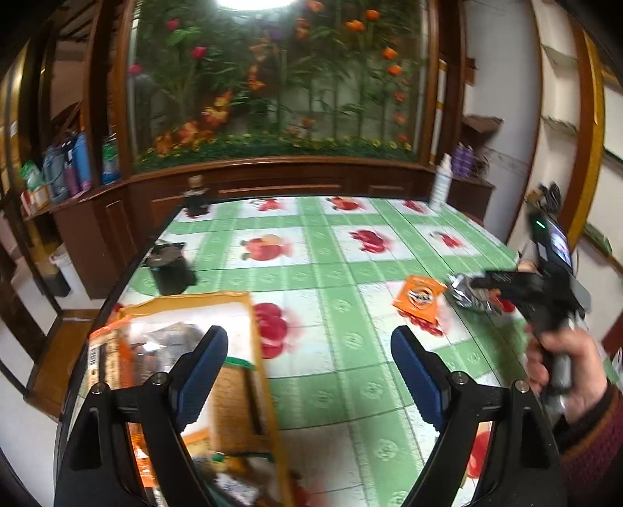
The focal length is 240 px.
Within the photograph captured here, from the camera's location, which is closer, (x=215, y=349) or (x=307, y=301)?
(x=215, y=349)

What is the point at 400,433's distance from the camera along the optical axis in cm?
17.5

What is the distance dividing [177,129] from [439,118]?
164.5cm

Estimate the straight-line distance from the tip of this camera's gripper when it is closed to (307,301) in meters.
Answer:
0.19

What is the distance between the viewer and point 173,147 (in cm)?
103.1

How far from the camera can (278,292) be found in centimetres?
33.6

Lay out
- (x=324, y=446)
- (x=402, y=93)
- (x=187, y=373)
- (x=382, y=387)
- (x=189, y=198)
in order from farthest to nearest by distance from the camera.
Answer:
1. (x=402, y=93)
2. (x=189, y=198)
3. (x=382, y=387)
4. (x=324, y=446)
5. (x=187, y=373)

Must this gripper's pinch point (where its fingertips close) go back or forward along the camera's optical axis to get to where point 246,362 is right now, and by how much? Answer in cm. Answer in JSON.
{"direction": "forward", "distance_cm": 9.1}

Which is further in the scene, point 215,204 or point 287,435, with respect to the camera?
point 215,204

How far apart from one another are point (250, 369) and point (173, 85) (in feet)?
4.53

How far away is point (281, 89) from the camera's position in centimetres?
100.8

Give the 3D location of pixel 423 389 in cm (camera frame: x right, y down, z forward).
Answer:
(4.3, 4.9, 7.5)

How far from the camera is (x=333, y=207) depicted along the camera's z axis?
1.950 ft

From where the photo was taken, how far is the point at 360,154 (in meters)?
1.27

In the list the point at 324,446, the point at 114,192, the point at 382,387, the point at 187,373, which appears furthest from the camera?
the point at 114,192

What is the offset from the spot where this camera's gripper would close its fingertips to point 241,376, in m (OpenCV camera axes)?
(-0.063, 0.071, 0.069)

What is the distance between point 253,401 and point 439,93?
72.42 inches

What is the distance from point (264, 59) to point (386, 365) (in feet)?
4.39

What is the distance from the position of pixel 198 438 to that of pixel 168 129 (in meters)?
1.38

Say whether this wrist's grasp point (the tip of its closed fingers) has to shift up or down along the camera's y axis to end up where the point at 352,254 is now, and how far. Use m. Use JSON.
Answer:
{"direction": "up", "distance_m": 0.049}

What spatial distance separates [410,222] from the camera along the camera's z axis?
0.55 m

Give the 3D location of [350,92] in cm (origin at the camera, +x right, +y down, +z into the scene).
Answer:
(22.8, -96.0, 109.1)

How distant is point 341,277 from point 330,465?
0.27m

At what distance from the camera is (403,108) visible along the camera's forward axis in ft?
3.85

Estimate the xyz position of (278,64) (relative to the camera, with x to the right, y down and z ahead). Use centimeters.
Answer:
(-15.8, -101.3, 91.0)

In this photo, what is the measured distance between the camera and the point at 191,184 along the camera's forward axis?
1.672 ft

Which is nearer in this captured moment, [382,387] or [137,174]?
[382,387]
